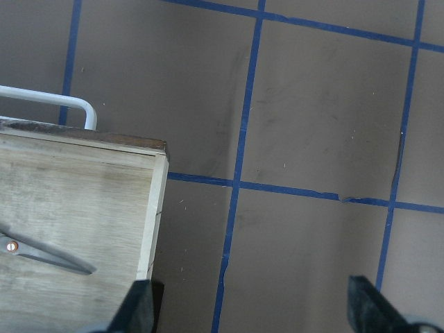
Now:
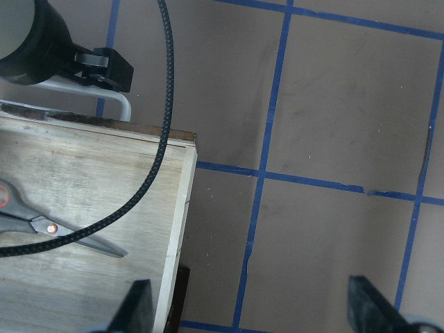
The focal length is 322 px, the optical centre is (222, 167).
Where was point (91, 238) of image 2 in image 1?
[55, 255]
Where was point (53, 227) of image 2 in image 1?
[13, 245]
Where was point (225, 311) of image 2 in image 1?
[201, 326]
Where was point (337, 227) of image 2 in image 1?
[314, 235]
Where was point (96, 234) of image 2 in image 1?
[61, 251]
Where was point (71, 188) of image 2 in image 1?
[32, 202]
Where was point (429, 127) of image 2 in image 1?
[401, 133]
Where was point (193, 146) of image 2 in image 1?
[163, 154]
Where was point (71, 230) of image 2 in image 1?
[34, 247]
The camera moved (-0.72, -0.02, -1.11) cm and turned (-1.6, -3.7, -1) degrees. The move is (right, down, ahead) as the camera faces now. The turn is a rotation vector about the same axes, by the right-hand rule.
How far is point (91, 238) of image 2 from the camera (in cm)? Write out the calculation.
Same point in image 1: (55, 255)
Lens distortion: small
Corrected for the turn = (55, 255) rotated by (1.6, 3.7, 1) degrees = (80, 240)
Disparity in x = 80 - 91 = -11 px
Pixels from centre = 80 - 222 = -142 px
Depth = (focal length * move right - pixels from centre * move ahead) / disparity = (322 * (-0.72) - (-142) * (-1.11)) / (-11) = (-231.84 - 157.62) / (-11) = -389.46 / (-11) = 35.4 cm
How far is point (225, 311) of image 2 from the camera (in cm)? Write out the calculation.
Same point in image 1: (201, 326)
Lens distortion: small
Corrected for the turn = (201, 326) rotated by (1.6, 3.7, 1) degrees = (219, 314)
Disparity in x = 219 - 225 = -6 px, too small to triangulate
Depth ~ 47.6 cm
